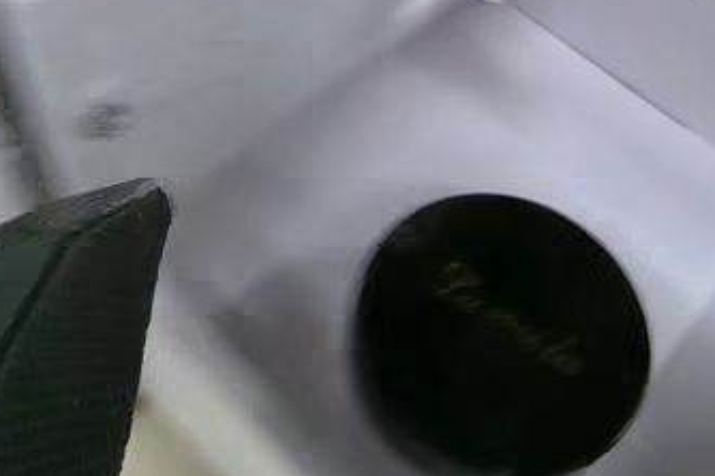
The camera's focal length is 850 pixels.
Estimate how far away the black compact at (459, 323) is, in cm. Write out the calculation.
Real size ≈ 5.0 cm
Edge pixels: (363, 275), (633, 410)
Apparent size = sqrt((633 - 363)^2 + (410 - 275)^2) = 302 px
Depth = focal length * real size / apparent size = 850 * 5.0 / 302 = 14.1 cm
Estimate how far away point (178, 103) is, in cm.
11.5
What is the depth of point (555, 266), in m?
0.151
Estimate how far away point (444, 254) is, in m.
0.151
